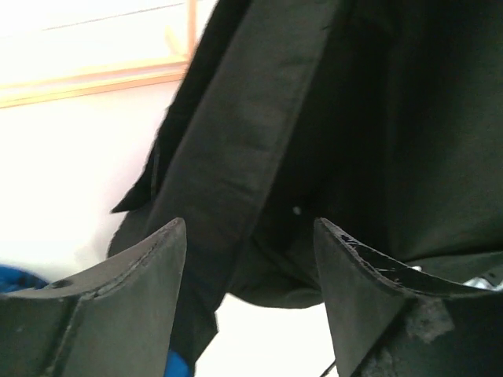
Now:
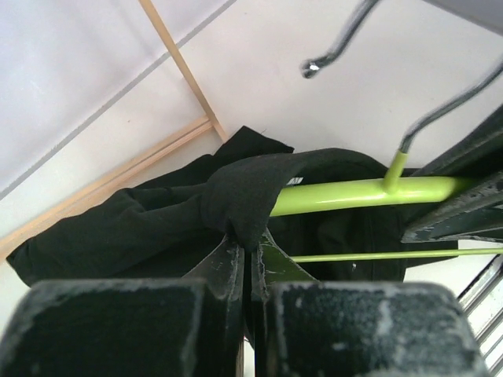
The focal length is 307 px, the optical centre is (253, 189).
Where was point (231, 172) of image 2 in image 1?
moved
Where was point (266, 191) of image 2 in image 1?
moved
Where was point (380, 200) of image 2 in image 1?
moved
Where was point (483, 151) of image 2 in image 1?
moved
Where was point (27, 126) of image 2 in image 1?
out of view
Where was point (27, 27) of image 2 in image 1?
out of view
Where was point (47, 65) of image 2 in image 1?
out of view
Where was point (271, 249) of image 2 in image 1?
on the gripper
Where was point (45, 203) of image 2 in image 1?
out of view
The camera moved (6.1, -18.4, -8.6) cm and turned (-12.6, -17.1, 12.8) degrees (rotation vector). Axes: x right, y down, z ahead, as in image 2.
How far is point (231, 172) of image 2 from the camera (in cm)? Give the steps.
In image 1: it moved, so can't triangulate
Depth ≈ 14.1 cm
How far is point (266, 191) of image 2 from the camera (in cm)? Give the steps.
In image 1: it moved, so can't triangulate
Depth ≈ 11.7 cm
